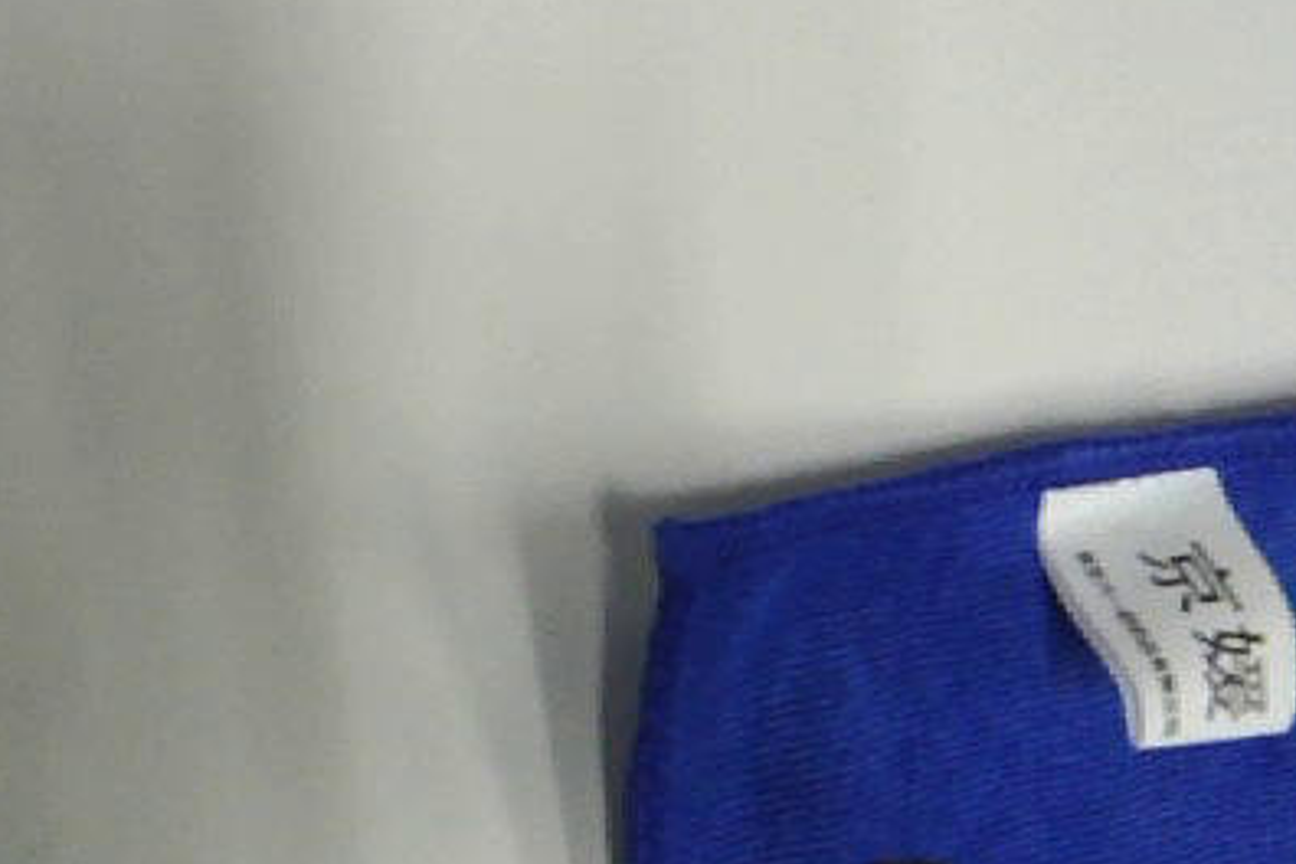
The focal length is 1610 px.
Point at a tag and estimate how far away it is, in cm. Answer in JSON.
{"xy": [1166, 603], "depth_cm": 18.8}
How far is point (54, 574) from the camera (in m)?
0.16
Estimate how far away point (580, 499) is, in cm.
17.8
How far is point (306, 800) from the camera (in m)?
0.17
